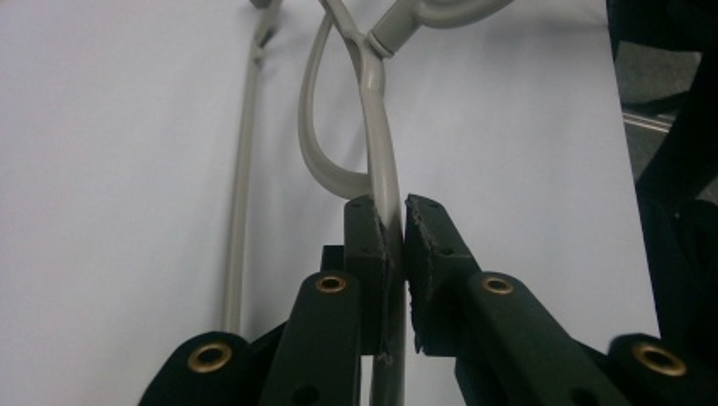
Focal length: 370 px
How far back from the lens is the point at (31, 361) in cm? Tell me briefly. It's roughly 16.0 centimeters from the lens.
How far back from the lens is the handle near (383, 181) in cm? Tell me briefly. It's roughly 10.0 centimeters from the lens.
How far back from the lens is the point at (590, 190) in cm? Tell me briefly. It's roughly 22.8 centimeters from the lens.
